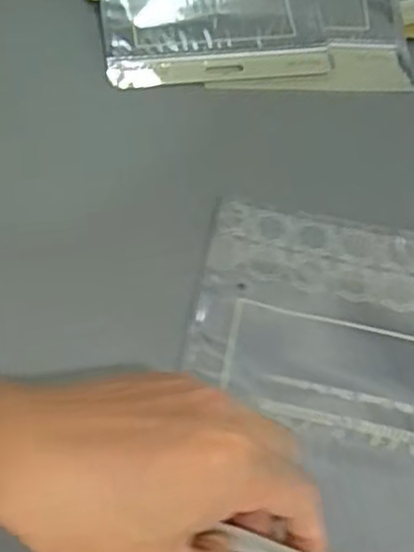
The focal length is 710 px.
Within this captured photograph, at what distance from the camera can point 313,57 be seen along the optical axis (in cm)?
55.2

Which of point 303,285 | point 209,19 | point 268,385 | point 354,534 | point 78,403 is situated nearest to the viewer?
point 78,403

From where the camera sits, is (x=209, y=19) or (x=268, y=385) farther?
(x=209, y=19)

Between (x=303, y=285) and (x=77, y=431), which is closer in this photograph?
(x=77, y=431)

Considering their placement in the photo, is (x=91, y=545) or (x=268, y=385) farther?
(x=268, y=385)

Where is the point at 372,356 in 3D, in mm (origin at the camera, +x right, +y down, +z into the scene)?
(93, 44, 405)

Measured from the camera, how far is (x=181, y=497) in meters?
0.262

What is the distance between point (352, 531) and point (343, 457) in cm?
3.5

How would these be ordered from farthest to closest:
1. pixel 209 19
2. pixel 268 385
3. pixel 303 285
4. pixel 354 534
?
pixel 209 19 → pixel 303 285 → pixel 268 385 → pixel 354 534

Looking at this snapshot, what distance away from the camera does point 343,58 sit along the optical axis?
561 mm

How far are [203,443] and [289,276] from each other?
6.96 inches

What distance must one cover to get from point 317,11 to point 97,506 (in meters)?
0.457

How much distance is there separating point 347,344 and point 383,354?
0.020m

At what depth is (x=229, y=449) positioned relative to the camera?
272mm

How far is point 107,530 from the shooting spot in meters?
0.258

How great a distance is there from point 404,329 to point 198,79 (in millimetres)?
243

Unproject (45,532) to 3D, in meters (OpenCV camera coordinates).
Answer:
(-0.056, 0.088, 0.255)

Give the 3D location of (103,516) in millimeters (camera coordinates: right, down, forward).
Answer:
(-36, 83, 257)

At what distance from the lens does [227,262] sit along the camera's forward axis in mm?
434

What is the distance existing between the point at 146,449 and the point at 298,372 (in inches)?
5.80

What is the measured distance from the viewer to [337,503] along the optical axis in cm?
35.4

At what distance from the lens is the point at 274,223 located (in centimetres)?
45.3

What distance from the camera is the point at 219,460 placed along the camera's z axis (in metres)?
0.269
